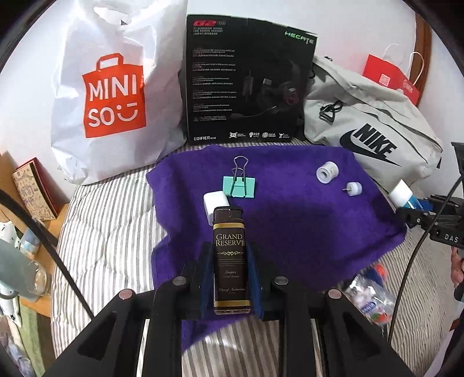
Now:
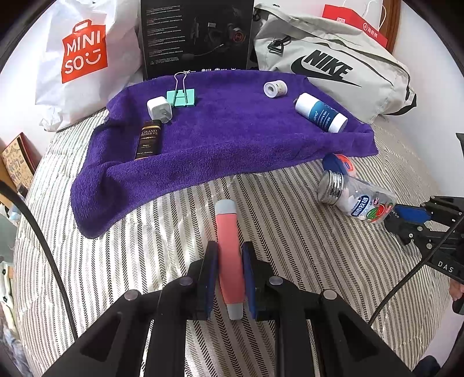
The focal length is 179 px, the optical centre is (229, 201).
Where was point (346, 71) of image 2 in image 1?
[390, 150]
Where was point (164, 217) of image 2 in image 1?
[244, 338]
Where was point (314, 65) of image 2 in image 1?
[363, 141]
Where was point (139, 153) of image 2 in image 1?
hidden
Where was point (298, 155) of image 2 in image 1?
[349, 275]
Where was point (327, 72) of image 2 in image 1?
[373, 150]
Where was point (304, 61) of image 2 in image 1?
[353, 135]
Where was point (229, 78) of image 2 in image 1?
[284, 156]
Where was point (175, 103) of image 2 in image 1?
[232, 193]
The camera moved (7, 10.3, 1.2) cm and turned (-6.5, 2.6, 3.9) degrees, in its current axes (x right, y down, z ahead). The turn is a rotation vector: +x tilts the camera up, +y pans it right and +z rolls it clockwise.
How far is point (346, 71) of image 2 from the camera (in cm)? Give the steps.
Same point in image 1: (390, 150)
Lens distortion: too large to triangulate
Depth by eye ≈ 21.8 cm
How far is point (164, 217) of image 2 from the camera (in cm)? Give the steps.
Same point in image 1: (244, 338)
Lens distortion: too large to triangulate
Depth by eye ≈ 13.9 cm
